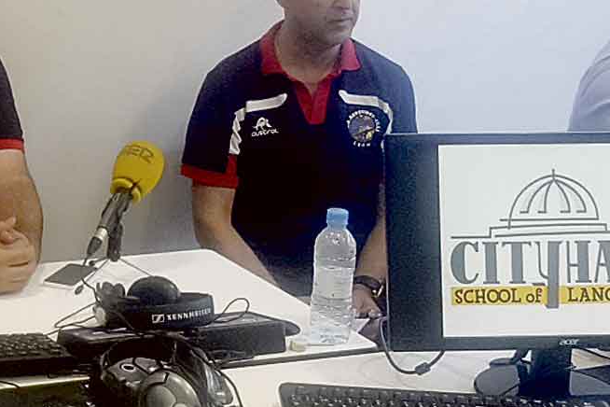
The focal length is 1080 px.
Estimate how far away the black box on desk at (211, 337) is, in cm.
174.9
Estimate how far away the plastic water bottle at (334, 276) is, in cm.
198.3
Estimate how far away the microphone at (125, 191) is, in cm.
230.5
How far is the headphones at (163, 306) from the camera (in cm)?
173.8
